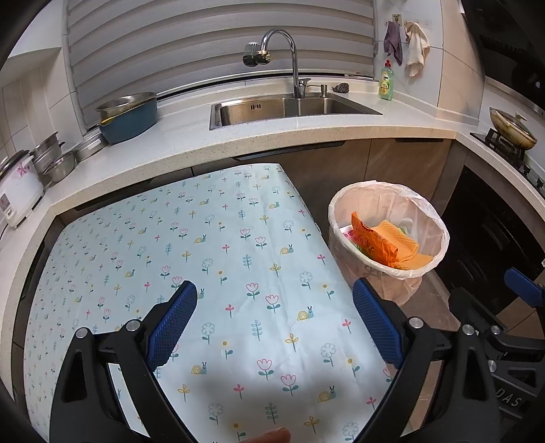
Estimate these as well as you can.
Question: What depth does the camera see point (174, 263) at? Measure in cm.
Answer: 28.8

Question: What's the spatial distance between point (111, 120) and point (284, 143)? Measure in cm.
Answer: 64.1

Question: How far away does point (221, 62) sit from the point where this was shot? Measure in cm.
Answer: 76.1

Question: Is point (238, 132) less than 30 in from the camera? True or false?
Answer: true

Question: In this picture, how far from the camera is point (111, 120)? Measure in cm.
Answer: 52.7

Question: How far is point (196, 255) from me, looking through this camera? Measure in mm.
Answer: 299

